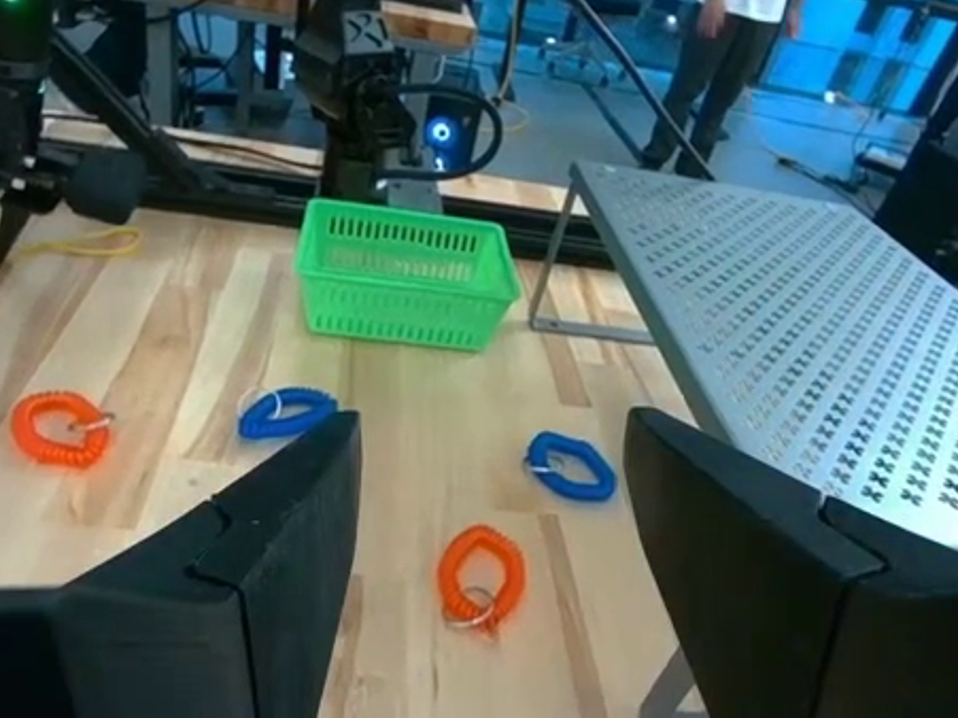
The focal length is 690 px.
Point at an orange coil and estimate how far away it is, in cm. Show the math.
Location: (66, 402)
Endpoints: (10, 421), (109, 435)
Apparent size = √((109 - 10)² + (435 - 421)²) = 100 px
Real size ≈ 5.1 cm
Distance = focal length × real size / apparent size = 690 × 5.1 / 100 = 35.2 cm
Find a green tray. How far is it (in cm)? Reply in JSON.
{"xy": [430, 304], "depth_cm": 47.1}
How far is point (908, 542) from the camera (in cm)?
6.5
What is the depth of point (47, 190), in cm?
44.3
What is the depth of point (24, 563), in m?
0.307
